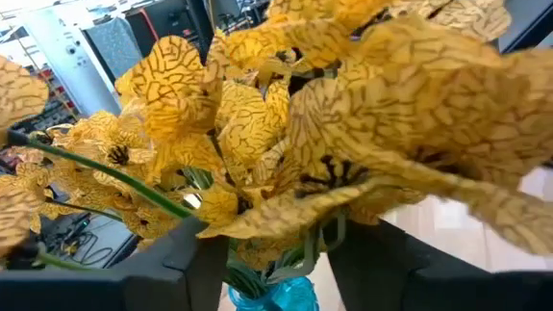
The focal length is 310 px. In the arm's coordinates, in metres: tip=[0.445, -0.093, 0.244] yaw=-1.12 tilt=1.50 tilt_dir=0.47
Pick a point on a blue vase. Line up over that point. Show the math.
Blue vase: at (289, 303)
Going straight down, the gripper lands at: (276, 206)
Offset right in the picture: about -0.026 m (as if seen from straight overhead; perspective puts the point's pixel right of the landing spot)
Offset up in the picture: about 0.084 m (as if seen from straight overhead; perspective puts the point's pixel below the landing spot)
Picture right, in the arm's axes = (cos(yaw), sin(yaw)) = (cos(-1.12), sin(-1.12)) = (0.436, -0.900)
Picture up, in the arm's axes = (-sin(yaw), cos(yaw)) = (0.900, 0.436)
Move = offset right * picture right + offset up * picture up = -0.026 * (0.436, -0.900) + 0.084 * (0.900, 0.436) = (0.064, 0.060) m
New position = tip + move = (0.445, -0.093) + (0.064, 0.060) = (0.509, -0.033) m
Distance to move = sqrt(0.064^2 + 0.060^2) = 0.088 m
Lined up before moving (within 0.02 m)? 0.088 >= 0.02, so no
